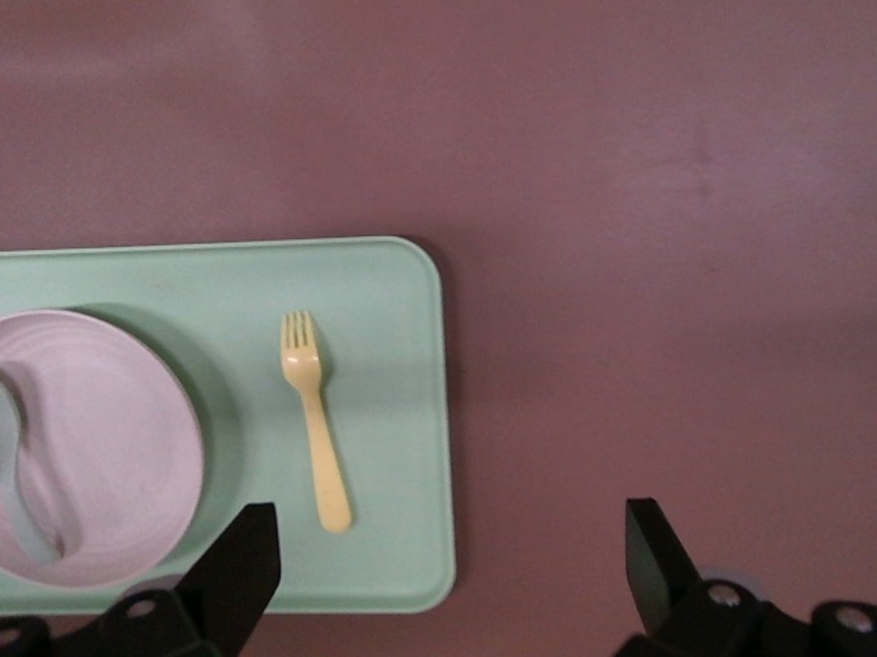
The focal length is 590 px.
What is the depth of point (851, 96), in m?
0.362
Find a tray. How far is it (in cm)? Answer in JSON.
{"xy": [205, 305], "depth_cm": 40.0}
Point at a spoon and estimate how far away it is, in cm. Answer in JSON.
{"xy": [28, 535], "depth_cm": 41.0}
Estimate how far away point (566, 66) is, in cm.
36.9
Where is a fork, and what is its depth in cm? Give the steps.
Location: (299, 351)
Endpoints: (289, 312), (341, 530)
Size in pixels = sqrt((341 - 289)^2 + (530 - 312)^2) = 224 px
True size ≈ 15.8 cm
Depth = focal length * true size / size in pixels = 590 * 15.8 / 224 = 41.6 cm
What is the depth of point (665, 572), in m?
0.114
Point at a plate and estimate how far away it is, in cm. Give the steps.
Location: (110, 462)
Endpoints: (102, 320), (102, 586)
Size in pixels = 586 - 320 = 266 px
True size ≈ 19.1 cm
Depth = focal length * true size / size in pixels = 590 * 19.1 / 266 = 42.4 cm
